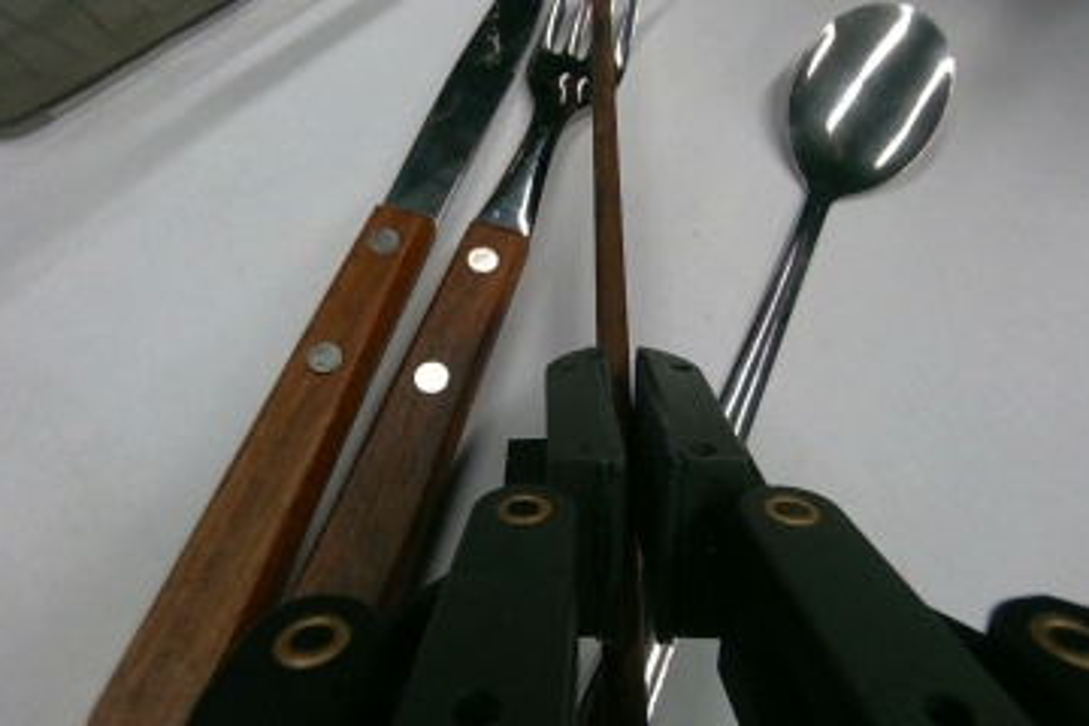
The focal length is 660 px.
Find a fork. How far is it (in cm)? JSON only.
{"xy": [364, 552], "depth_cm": 9.9}
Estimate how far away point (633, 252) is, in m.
0.139
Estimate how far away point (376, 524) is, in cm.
10.1
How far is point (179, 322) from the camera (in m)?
0.126
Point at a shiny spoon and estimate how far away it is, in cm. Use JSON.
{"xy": [878, 68], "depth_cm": 14.9}
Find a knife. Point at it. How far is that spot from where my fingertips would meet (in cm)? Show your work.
Where the fingertips would meet: at (619, 400), depth ≈ 11.2 cm
Knife: at (231, 567), depth ≈ 9.6 cm
Ahead = object depth - fingertip depth = 9.6 - 11.2 = -1.6 cm
Right of the fingertips ≈ -5.9 cm
Down from the fingertips ≈ 2.4 cm
Total distance = √(ahead² + right² + down²) = √((-1.6)² + (-5.9)² + 2.4²) = 6.6 cm
